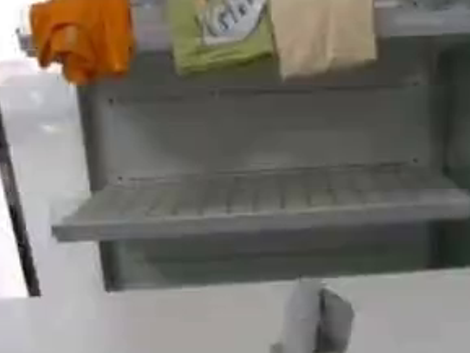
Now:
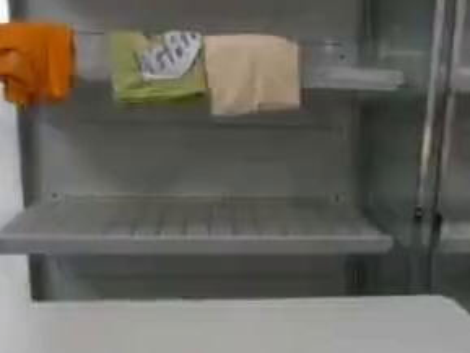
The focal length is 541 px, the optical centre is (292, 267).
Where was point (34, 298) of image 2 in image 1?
[107, 285]
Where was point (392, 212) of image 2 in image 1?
out of view
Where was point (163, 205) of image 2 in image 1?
[231, 181]
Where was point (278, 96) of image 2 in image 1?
[353, 49]
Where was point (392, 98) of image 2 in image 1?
out of view
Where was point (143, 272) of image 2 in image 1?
[215, 252]
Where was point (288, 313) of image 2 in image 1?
[398, 291]
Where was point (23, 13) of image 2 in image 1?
out of view
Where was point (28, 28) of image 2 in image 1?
out of view
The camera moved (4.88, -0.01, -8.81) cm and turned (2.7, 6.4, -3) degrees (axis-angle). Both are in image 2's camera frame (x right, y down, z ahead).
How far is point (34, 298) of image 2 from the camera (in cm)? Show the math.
In image 1: (107, 285)
Lens distortion: small
Without the rotation = (107, 285) rotated by (-2.7, -6.4, 3) degrees = (35, 300)
Shift in y = 300 - 298 = 2 px, too small to triangulate
Depth: about 153.7 cm
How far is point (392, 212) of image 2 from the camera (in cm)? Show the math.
In image 1: out of view, so can't triangulate
Depth: about 129.7 cm
